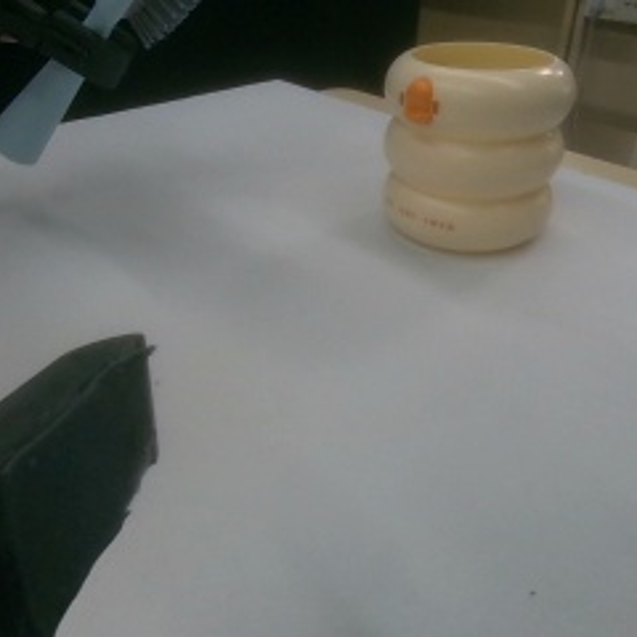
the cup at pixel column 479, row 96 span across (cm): 10
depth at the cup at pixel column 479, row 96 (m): 0.28
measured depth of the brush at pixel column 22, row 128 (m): 0.33
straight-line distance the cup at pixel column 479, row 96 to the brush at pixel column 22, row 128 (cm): 26
